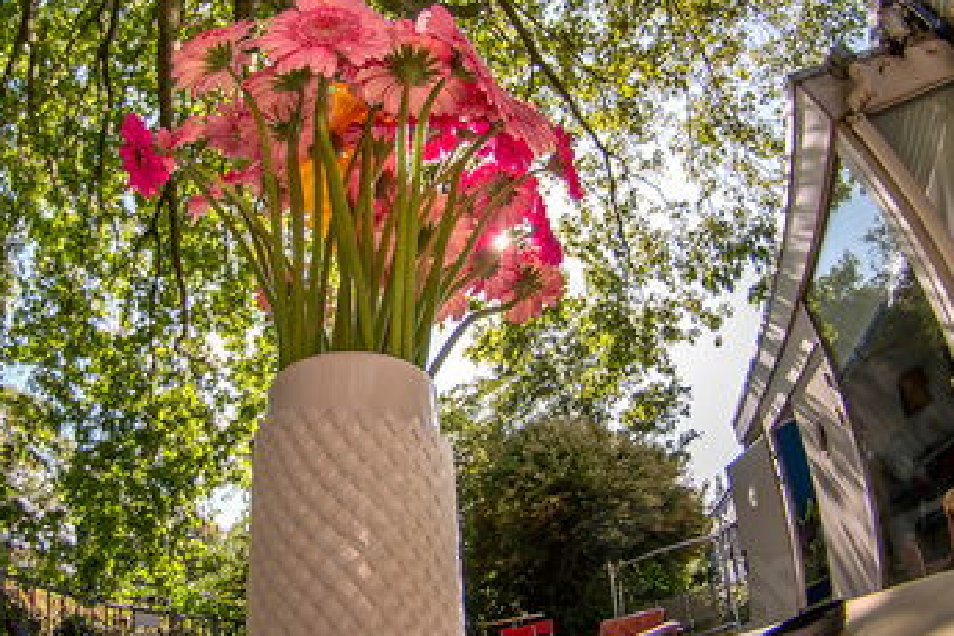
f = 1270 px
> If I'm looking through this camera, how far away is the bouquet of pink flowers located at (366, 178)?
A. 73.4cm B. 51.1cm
A
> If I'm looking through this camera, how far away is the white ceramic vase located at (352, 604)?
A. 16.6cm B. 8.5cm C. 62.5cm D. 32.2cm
C
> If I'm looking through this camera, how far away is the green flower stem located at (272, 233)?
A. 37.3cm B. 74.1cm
B
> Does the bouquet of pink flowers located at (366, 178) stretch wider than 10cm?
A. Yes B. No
A
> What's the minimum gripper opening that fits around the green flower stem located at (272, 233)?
0.6cm
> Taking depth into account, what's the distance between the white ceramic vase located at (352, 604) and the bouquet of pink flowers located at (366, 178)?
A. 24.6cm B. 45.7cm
A
